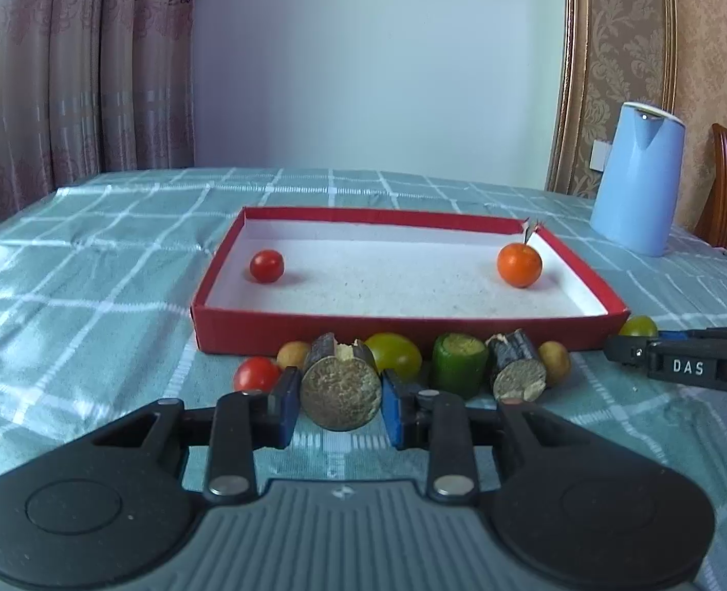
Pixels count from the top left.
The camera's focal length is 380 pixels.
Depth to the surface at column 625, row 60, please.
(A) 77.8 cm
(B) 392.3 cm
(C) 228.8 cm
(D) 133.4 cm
A
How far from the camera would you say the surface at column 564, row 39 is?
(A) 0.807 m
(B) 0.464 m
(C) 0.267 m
A
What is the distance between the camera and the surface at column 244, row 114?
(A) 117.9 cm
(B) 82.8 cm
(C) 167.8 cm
A
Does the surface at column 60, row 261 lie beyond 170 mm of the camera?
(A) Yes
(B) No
A
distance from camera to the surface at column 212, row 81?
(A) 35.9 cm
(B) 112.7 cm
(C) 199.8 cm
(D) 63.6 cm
B
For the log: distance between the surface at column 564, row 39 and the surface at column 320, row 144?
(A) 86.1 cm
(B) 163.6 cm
A
